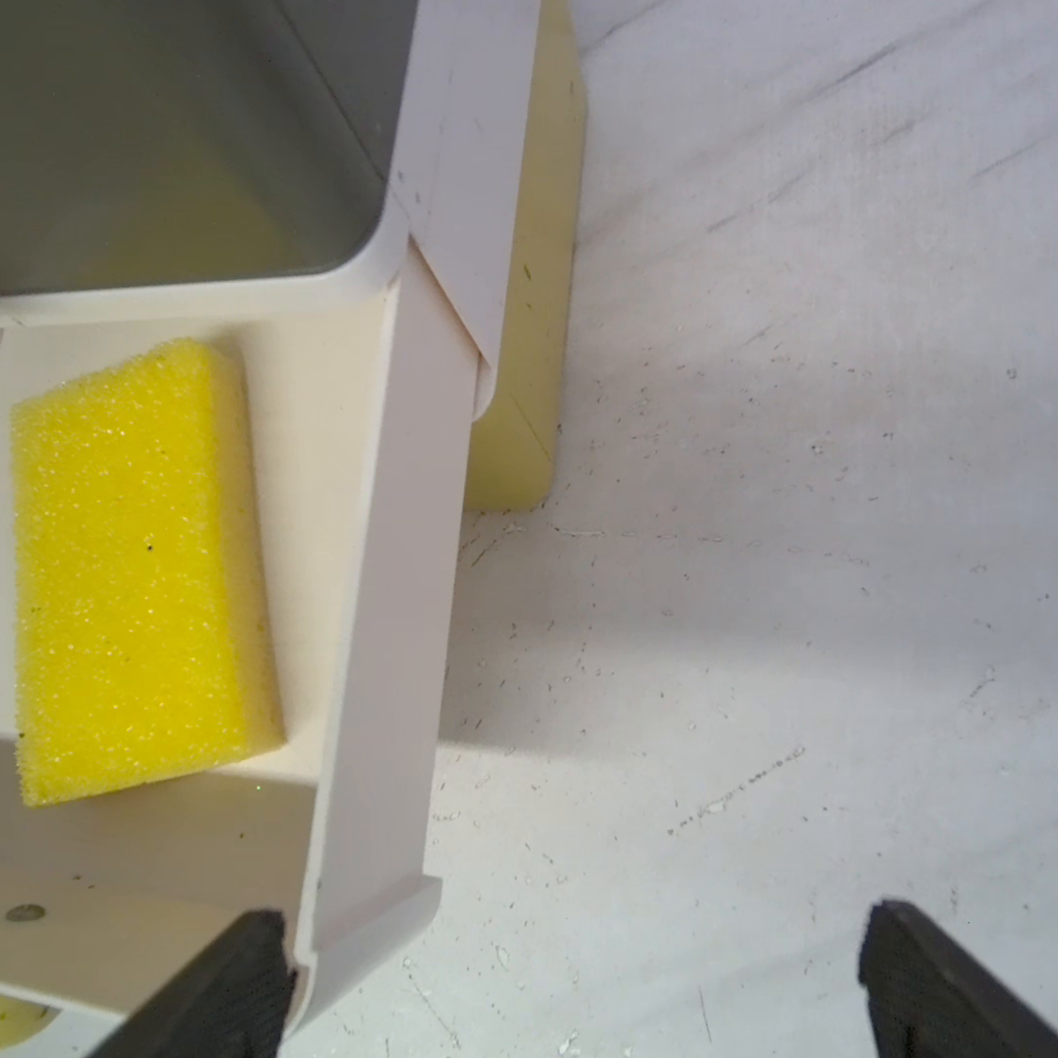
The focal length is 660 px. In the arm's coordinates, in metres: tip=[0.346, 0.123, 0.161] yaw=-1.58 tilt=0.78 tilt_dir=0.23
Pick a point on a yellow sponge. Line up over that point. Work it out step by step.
Yellow sponge: at (144, 642)
Going straight down, the gripper lands at: (663, 847)
Offset right in the image ≈ -0.131 m
Offset up in the image ≈ 0.053 m
Image right, in the arm's axes = (cos(yaw), sin(yaw)) = (cos(-1.58), sin(-1.58)) = (-0.009, -1.000)
Image up, in the arm's axes = (-sin(yaw), cos(yaw)) = (1.000, -0.009)
Move = offset right × image right + offset up × image up = -0.131 × (-0.009, -1.000) + 0.053 × (1.000, -0.009) = (0.054, 0.131) m
Target = tip + move = (0.346, 0.123) + (0.054, 0.131) = (0.400, 0.254) m
Length of the move = √(0.054² + 0.131²) = 0.142 m
Already lined up (within 0.02 m)? 0.142 ≥ 0.02, so no
